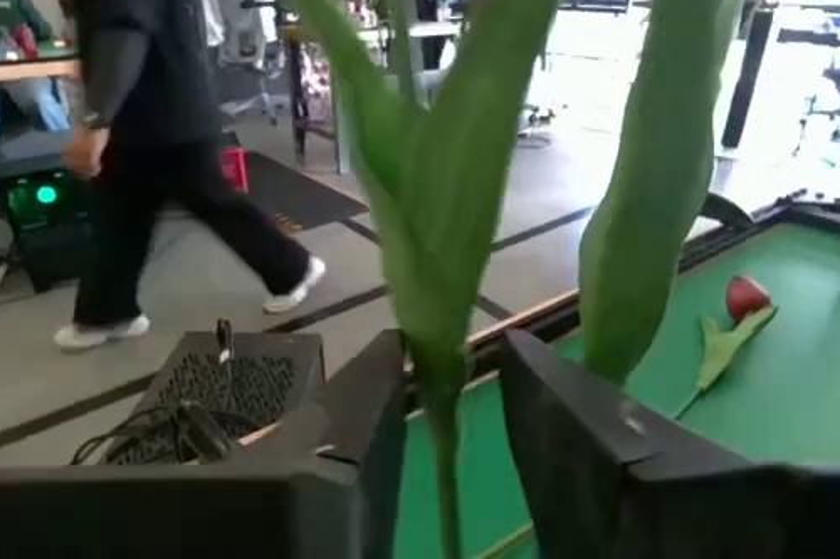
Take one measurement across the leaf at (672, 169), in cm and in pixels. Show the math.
Physical span ~ 1.5 cm
Opposite edges: (619, 155), (709, 179)
Span in pixels = sqrt((709 - 619)**2 + (179 - 155)**2) = 93 px
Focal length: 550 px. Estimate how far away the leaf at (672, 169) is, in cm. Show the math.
Depth = focal length * physical span / span in pixels = 550 * 1.5 / 93 = 8.9 cm
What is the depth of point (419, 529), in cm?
29.6
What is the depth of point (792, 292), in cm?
51.7
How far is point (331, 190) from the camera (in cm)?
303.7
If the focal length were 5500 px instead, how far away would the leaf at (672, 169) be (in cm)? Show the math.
Depth = focal length * physical span / span in pixels = 5500 * 1.5 / 93 = 88.7 cm
